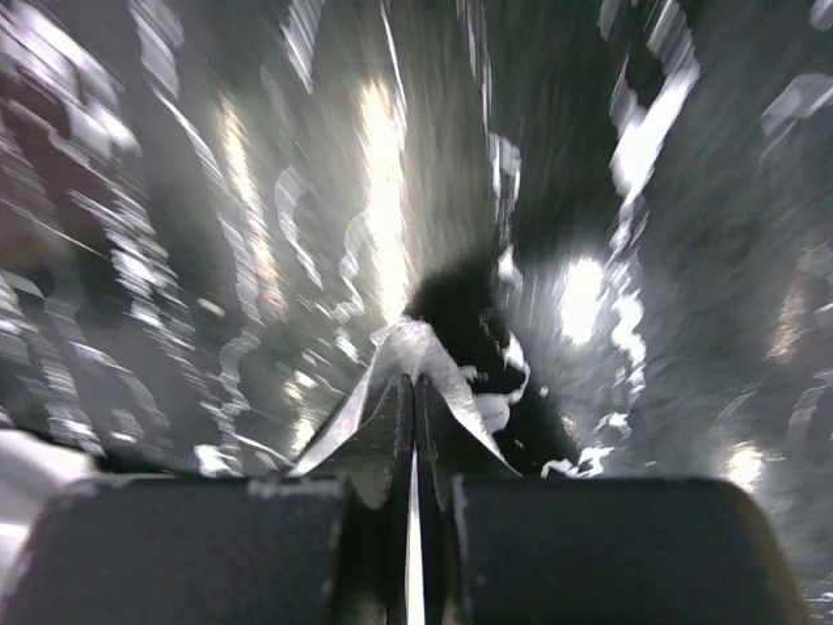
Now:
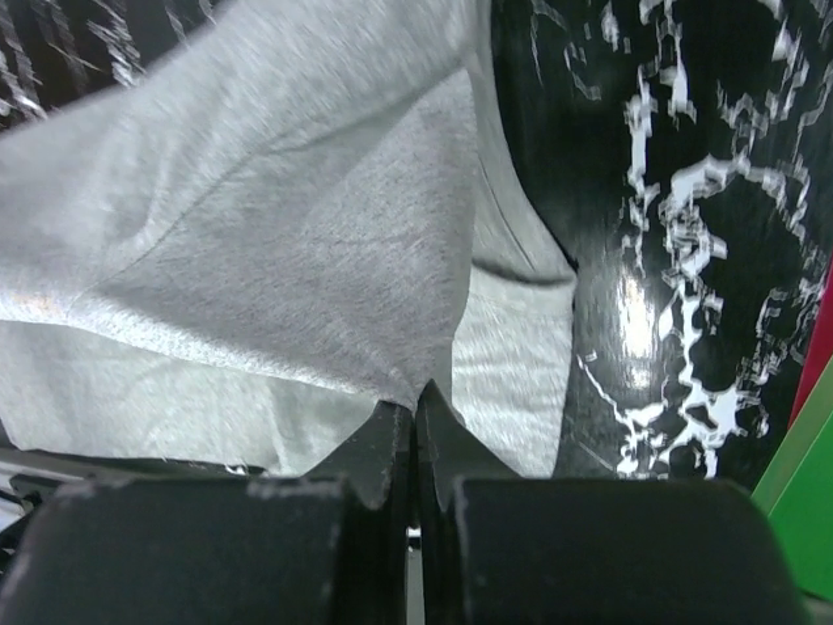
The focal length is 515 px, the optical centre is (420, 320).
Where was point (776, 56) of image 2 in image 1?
out of view
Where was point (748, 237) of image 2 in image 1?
out of view
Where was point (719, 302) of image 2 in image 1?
out of view
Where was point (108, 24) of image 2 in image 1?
[102, 198]
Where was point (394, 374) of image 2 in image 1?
moved
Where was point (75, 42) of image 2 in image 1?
[41, 205]
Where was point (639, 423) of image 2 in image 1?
out of view
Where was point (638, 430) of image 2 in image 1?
out of view
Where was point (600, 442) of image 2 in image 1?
out of view
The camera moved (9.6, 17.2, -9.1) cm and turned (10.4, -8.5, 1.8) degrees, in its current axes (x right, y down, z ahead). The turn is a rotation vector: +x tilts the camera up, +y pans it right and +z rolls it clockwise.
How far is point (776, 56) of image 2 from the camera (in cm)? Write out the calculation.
Match in image 1: out of view, so can't triangulate
Depth ≈ 19.6 cm
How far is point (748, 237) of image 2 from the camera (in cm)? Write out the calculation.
Match in image 1: out of view, so can't triangulate
Depth ≈ 22.2 cm
